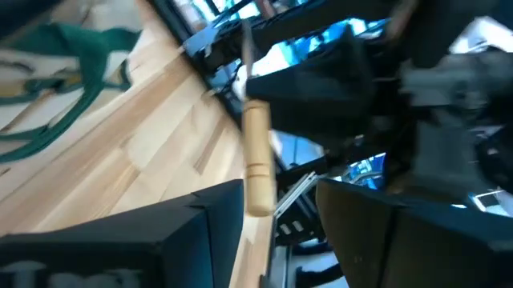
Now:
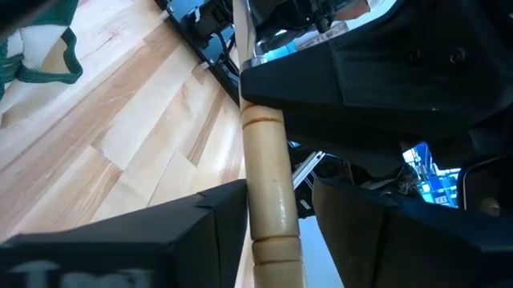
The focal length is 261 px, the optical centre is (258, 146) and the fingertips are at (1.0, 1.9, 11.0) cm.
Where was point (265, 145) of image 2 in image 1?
[256, 126]
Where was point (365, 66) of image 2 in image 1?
[315, 80]
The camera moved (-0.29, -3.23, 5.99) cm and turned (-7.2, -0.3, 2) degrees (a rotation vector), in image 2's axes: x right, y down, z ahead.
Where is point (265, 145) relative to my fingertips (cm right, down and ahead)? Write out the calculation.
Same point in image 1: (256, 126)
Lens distortion: small
Without the rotation = (256, 126) rotated by (7.2, 0.3, -2) degrees = (256, 93)
Disparity in y = 93 - 145 = -52 px
Pixels from centre = 93 - 146 = -53 px
Depth = (focal length * move down - pixels from centre * move ahead) / disparity = (261 * (-3.23) - (-53) * 5.99) / (-52) = (-843.03 - (-317.47)) / (-52) = -525.56 / (-52) = 10.1 cm
Right of the camera = (x - centre x) * depth / focal length = (265 - 258) * 10.1 / 261 = 0.3 cm
Down from the camera = (y - centre y) * depth / focal length = (145 - 146) * 10.1 / 261 = 0.0 cm
Offset = (right, down, depth) - fingertips = (0.3, 0.0, 10.1) - (1.0, 1.9, 11.0) = (-0.7, -1.9, -0.9) cm
Between the fingers? no
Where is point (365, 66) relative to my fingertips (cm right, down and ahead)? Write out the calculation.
Same point in image 1: (315, 80)
Lens distortion: small
Without the rotation = (315, 80) rotated by (7.2, 0.3, -2) degrees = (316, 42)
Disparity in x = 316 - 365 = -49 px
Pixels from centre = 316 - 258 = 58 px
Depth = (focal length * move right - pixels from centre * move ahead) / disparity = (261 * (-0.29) - 58 * 5.99) / (-49) = (-75.69 - 347.42) / (-49) = -423.11 / (-49) = 8.6 cm
Right of the camera = (x - centre x) * depth / focal length = (365 - 258) * 8.6 / 261 = 3.5 cm
Down from the camera = (y - centre y) * depth / focal length = (66 - 146) * 8.6 / 261 = -2.6 cm
Offset = (right, down, depth) - fingertips = (3.5, -2.6, 8.6) - (1.0, 1.9, 11.0) = (2.5, -4.5, -2.4) cm
Between the fingers? no
